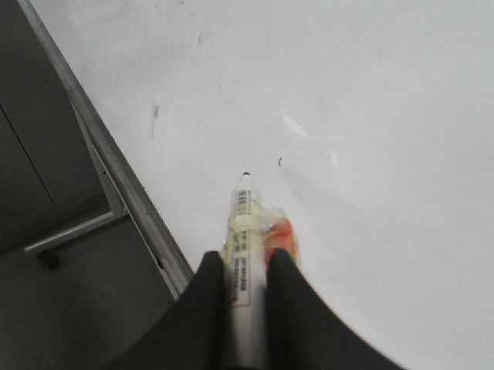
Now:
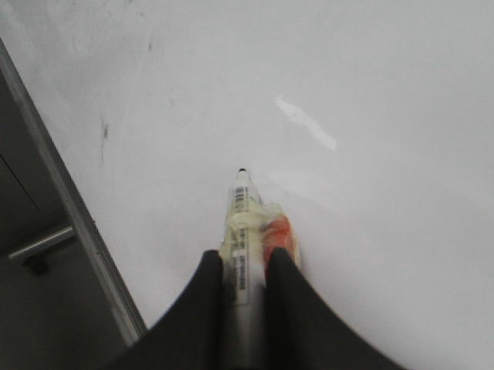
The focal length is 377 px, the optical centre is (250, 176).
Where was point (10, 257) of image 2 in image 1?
[26, 250]
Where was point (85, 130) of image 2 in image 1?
[135, 111]
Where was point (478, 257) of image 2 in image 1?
[471, 188]
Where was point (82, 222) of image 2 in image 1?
[132, 187]
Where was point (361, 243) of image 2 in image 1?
[381, 187]
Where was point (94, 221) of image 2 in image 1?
[143, 187]
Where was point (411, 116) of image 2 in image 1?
[422, 86]
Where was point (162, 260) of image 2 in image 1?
[207, 215]
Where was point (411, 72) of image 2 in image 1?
[423, 54]
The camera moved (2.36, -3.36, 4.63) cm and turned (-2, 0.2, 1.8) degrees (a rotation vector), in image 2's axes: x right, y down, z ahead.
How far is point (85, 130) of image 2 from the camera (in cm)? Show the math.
Match in image 1: (135, 111)
Lens distortion: small
Without the rotation = (135, 111) rotated by (2, -0.2, -1.8) degrees = (131, 101)
Parallax in x = 131 - 85 = 46 px
Pixels from centre = 131 - 250 = -119 px
Depth = (focal length × move right - pixels from centre × move ahead) / parallax = (377 × 2.36 - (-119) × 4.63) / 46 = (889.72 - (-550.97)) / 46 = 1440.69 / 46 = 31.3 cm
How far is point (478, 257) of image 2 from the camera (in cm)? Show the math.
Match in image 1: (471, 188)
Lens distortion: small
Without the rotation = (471, 188) rotated by (2, -0.2, -1.8) degrees = (469, 168)
Parallax in y = 168 - 257 = -89 px
Pixels from centre = 168 - 176 = -8 px
Depth = (focal length × move down - pixels from centre × move ahead) / parallax = (377 × (-3.36) - (-8) × 4.63) / (-89) = (-1266.72 - (-37.04)) / (-89) = -1229.68 / (-89) = 13.8 cm
